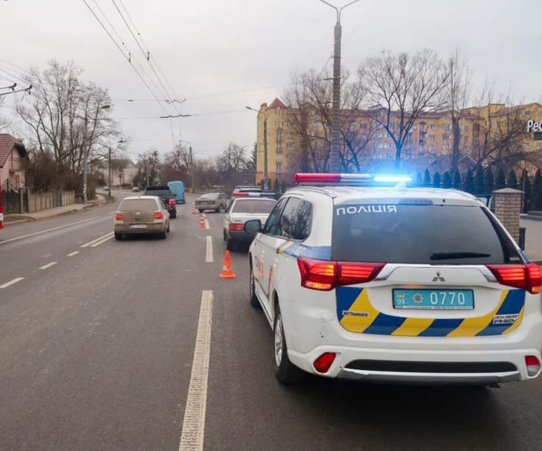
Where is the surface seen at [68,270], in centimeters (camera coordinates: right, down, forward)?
(-423, 94, 1017)

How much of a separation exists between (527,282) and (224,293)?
5.21 m

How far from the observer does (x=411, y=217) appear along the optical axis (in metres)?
3.63

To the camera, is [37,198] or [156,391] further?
[37,198]

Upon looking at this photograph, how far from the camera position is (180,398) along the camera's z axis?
383 cm

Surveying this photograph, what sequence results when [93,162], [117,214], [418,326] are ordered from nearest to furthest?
[418,326]
[117,214]
[93,162]

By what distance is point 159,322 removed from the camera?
6087 mm

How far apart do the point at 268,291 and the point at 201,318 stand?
1.57 metres

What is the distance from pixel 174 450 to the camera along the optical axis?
3.08 m

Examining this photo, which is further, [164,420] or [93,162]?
[93,162]

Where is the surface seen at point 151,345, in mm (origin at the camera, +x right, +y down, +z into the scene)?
(-1261, 1269, 5166)

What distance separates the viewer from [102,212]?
4107 cm

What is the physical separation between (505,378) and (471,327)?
1.33 ft

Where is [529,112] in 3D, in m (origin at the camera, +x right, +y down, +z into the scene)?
(18.31, -7.97, 34.61)

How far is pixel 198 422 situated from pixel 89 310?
377cm

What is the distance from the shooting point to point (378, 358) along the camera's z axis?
3309 millimetres

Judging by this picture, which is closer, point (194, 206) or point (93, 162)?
point (194, 206)

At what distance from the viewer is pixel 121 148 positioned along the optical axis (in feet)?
210

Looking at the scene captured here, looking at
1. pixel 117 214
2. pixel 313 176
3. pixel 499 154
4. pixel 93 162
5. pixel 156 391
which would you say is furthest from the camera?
pixel 93 162

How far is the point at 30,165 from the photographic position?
44.0 meters

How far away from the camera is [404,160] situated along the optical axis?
165ft

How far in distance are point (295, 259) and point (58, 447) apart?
204cm

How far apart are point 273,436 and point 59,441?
139 cm
